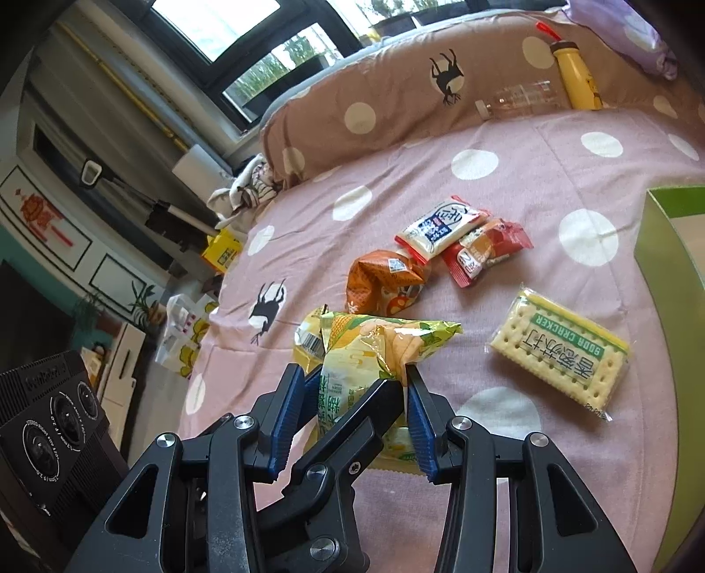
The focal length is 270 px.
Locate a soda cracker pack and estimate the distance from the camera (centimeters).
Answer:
(560, 352), 14.0 centimeters

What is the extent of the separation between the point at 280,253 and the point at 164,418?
1.458 meters

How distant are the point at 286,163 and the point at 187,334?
1.991 feet

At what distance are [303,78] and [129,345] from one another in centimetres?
198.2

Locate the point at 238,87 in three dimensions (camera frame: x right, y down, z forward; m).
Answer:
(-0.536, -1.027, 0.918)

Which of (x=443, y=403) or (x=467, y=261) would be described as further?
(x=467, y=261)

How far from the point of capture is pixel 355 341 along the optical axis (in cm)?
12.0

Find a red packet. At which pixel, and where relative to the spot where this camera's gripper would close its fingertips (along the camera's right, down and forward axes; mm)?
[480,251], offset (114, -81, 90)

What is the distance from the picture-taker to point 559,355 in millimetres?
139

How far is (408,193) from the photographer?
0.337 metres

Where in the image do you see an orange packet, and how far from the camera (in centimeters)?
(383, 287), 23.5 centimeters

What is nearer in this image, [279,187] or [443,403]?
[443,403]

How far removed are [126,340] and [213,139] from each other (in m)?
1.480

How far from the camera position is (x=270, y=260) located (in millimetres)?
432

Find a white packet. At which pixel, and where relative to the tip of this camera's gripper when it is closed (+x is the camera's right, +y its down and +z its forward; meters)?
[435, 229], offset (0.086, -0.110, 0.132)

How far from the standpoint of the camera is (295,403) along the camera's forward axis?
0.098 metres

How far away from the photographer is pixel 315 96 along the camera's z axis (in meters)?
0.451

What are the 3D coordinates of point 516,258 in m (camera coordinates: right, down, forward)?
(0.150, -0.039, 0.211)

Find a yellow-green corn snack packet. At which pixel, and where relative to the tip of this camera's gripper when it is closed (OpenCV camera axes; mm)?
[375,352], offset (9, -15, -16)

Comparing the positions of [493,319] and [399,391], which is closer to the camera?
[399,391]

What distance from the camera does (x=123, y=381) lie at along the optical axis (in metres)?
1.341

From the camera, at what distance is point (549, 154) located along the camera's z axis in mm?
240
